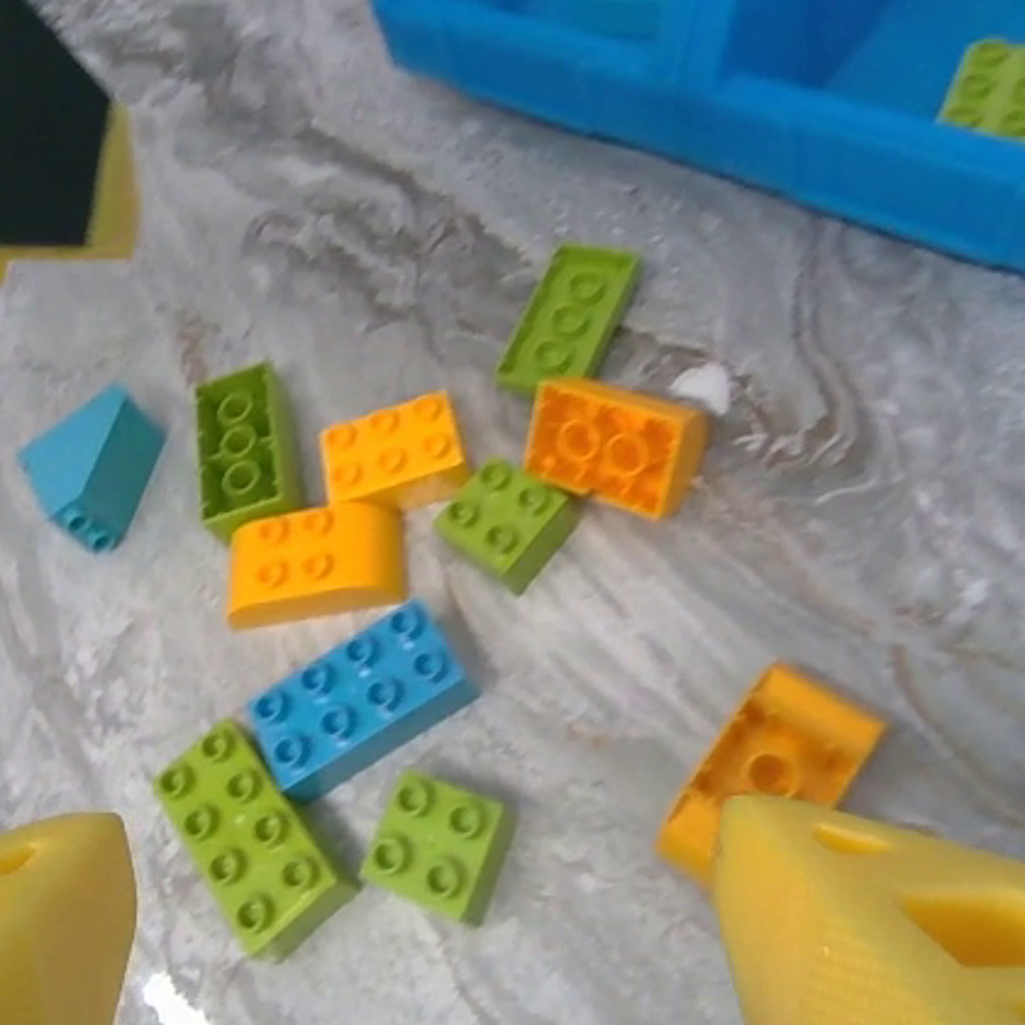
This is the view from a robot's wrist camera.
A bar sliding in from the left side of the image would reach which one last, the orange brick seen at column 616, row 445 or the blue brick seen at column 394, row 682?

The orange brick.

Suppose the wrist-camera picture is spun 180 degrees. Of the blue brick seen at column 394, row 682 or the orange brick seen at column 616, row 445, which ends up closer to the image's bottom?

The orange brick.

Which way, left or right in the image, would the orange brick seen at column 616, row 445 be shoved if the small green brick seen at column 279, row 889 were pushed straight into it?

Right.

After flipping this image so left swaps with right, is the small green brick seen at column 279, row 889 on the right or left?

Right.

